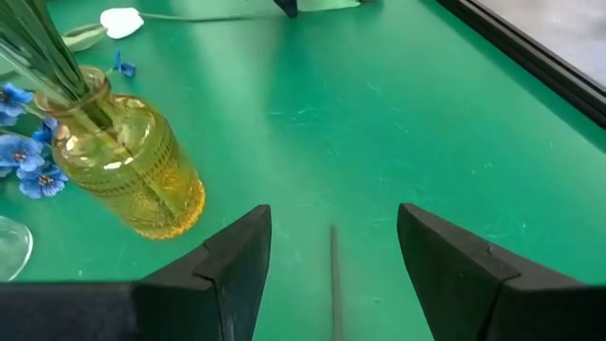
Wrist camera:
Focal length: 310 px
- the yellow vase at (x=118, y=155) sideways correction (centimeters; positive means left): 11.0
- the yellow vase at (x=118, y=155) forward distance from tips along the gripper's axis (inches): 2.5
